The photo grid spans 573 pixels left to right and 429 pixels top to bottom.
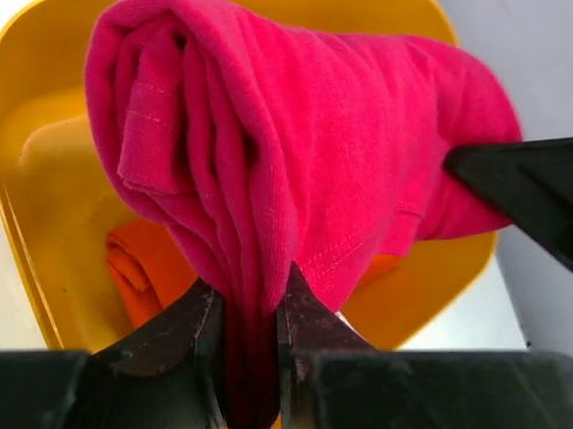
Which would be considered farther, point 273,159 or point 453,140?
point 453,140

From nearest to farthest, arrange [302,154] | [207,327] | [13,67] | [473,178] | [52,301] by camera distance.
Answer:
[207,327]
[302,154]
[13,67]
[473,178]
[52,301]

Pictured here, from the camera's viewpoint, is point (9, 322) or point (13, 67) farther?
point (9, 322)

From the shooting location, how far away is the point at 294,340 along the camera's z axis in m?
0.081

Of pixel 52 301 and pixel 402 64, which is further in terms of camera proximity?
pixel 52 301

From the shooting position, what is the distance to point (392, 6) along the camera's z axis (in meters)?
0.278

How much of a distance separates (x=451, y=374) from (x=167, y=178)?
8.6 centimetres

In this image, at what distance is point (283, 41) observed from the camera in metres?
0.134

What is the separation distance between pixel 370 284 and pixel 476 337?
0.791 ft

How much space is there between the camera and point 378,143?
164 millimetres

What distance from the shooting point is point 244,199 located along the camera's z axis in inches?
4.18

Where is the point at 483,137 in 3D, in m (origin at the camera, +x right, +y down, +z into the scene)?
(0.094, -0.038, 0.223)

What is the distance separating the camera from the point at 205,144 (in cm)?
10.7

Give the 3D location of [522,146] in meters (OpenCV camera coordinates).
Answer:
(0.108, -0.032, 0.214)

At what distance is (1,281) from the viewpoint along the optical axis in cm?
23.3

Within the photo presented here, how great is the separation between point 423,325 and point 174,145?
0.230m

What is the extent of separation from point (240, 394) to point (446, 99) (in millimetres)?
162

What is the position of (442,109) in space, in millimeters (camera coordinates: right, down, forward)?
(70, -49, 211)

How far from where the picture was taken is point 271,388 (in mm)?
104

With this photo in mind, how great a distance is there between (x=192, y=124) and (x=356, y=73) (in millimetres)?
76

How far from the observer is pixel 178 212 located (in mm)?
112

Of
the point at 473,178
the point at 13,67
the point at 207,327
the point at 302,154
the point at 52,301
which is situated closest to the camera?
the point at 207,327

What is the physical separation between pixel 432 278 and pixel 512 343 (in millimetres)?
323
